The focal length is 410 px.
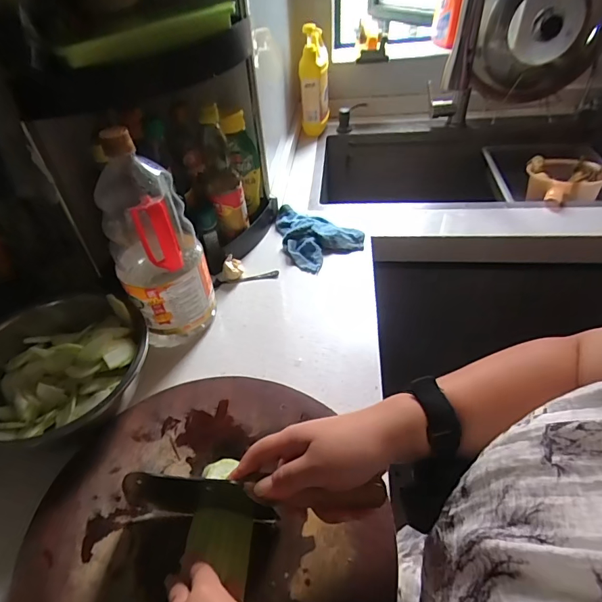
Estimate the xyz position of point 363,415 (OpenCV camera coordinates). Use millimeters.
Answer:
(48, 90, 326)

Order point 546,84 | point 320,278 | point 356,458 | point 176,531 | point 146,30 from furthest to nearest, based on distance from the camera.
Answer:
1. point 546,84
2. point 320,278
3. point 146,30
4. point 176,531
5. point 356,458

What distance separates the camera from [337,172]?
119.3cm

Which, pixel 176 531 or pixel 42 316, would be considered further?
pixel 42 316

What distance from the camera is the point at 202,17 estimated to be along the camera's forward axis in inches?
20.19

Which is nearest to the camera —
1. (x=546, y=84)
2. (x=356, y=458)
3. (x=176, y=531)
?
(x=356, y=458)

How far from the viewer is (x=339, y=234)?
29.20 inches

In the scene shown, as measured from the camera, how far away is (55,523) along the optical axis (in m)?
0.388

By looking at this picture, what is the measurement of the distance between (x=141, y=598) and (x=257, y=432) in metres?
0.176

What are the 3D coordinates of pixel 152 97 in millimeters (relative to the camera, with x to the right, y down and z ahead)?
(-225, -308, 604)

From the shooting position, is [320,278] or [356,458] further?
[320,278]

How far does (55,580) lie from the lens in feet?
1.154

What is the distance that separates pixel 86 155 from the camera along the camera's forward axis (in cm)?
57.9

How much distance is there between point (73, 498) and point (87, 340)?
183 mm

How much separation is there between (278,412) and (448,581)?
0.238 m

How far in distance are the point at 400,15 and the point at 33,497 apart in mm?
1566

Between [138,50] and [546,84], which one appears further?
[546,84]

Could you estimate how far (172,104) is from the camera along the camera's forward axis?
2.036ft

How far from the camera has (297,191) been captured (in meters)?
1.068

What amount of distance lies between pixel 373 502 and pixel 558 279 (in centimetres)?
67.7

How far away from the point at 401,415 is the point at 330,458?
65 millimetres

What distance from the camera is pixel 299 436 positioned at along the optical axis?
1.045 ft

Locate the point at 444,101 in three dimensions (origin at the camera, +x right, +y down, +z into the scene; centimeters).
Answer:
(35.1, -49.5, 103.4)
